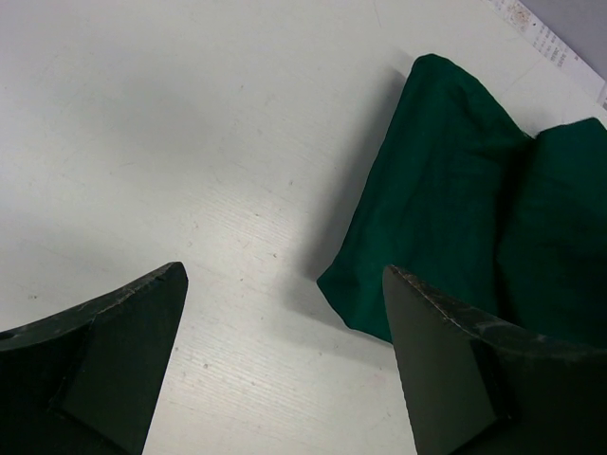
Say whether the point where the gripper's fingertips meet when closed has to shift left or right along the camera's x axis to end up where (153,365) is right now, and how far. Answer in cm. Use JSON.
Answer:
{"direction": "left", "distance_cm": 4.0}

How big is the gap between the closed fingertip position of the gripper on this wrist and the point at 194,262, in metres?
0.244

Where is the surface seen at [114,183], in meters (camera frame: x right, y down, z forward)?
(-0.173, -0.045, 0.352)

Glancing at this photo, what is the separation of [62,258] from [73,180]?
0.072 m

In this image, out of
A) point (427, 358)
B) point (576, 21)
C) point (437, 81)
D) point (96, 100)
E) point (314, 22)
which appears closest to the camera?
point (427, 358)

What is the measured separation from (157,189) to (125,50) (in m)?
0.137

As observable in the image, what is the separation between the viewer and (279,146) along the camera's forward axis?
0.403 metres

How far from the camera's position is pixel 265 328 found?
395 mm

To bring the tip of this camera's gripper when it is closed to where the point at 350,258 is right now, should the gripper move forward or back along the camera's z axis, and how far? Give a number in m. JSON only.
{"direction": "forward", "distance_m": 0.197}

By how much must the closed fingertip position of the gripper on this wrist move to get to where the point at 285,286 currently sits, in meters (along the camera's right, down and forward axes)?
(-0.006, 0.043, 0.253)

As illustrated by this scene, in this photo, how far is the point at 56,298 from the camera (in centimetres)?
33.4

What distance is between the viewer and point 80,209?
34.2cm

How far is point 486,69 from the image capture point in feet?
1.637

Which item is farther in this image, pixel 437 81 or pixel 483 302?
pixel 483 302

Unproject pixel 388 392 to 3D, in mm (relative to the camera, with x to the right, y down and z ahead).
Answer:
(110, 193, 441)

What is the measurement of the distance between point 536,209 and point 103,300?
0.480 metres

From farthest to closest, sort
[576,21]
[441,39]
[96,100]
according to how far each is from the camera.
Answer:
[576,21], [441,39], [96,100]

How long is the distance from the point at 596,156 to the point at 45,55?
0.594 meters

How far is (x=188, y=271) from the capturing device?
0.371 metres

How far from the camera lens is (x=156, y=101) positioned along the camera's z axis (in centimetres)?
36.5

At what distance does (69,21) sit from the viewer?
1.126 feet

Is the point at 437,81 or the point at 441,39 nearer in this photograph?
the point at 437,81

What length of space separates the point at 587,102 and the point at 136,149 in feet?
2.117

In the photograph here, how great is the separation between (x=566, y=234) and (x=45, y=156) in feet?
1.848

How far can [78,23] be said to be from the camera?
0.346m

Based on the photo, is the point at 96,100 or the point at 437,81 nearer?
the point at 96,100

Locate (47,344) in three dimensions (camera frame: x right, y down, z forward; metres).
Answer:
(-0.047, 0.022, 0.070)
